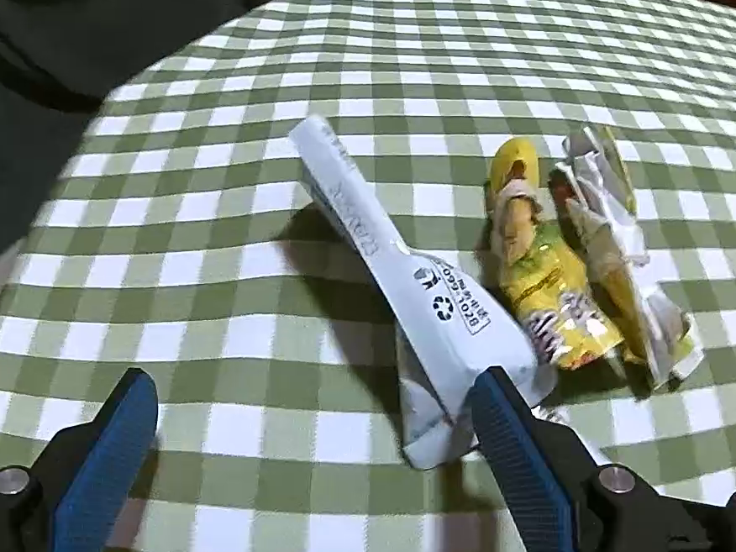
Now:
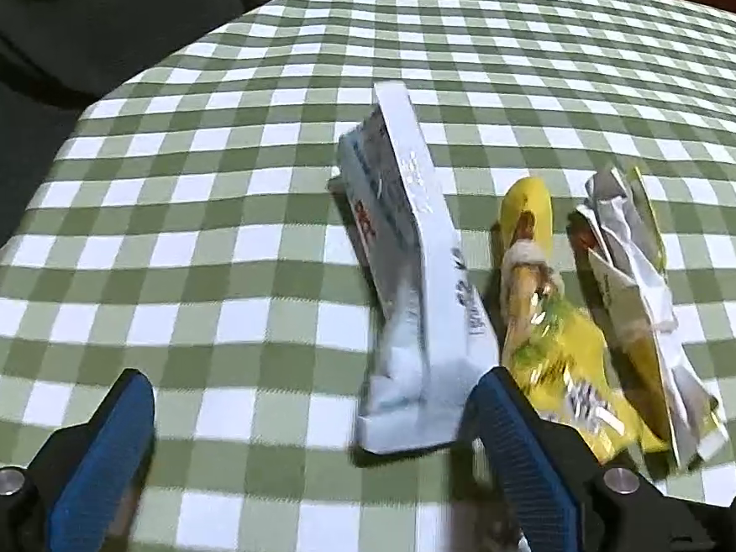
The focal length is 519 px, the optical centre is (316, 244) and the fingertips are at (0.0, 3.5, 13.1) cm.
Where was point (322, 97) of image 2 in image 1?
[327, 79]
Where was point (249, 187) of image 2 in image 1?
[263, 156]
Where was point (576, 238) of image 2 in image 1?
[556, 191]
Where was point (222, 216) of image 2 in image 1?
[240, 178]
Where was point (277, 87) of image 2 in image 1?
[286, 72]
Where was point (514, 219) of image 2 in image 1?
[506, 169]
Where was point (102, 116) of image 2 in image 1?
[124, 98]
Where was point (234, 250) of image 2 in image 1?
[253, 205]
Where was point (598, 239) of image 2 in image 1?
[575, 189]
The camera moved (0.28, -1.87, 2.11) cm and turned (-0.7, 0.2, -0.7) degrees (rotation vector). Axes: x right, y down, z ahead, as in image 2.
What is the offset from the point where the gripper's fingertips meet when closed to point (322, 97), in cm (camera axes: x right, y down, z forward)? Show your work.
Match in image 1: (327, 79)
Lens distortion: too large to triangulate
Depth ≈ 21.8 cm
Right of the camera = (x - centre x) * depth / focal length = (322 - 316) * 21.8 / 519 = 0.3 cm
Down from the camera = (y - centre y) * depth / focal length = (97 - 244) * 21.8 / 519 = -6.2 cm
Offset = (right, down, depth) - fingertips = (0.3, -6.2, 21.8) - (0.0, 3.5, 13.1) = (0.3, -9.7, 8.7) cm
Would closing now pinch that exact spot? no
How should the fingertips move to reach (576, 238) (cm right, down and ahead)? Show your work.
Match in image 1: (556, 191)
Lens distortion: too large to triangulate
Depth ≈ 15.9 cm
Right of the camera ≈ 8.8 cm
Down from the camera ≈ -0.2 cm
Offset = (right, down, depth) - fingertips = (8.8, -0.2, 15.9) - (0.0, 3.5, 13.1) = (8.8, -3.7, 2.8) cm
Would closing now pinch that exact spot? no
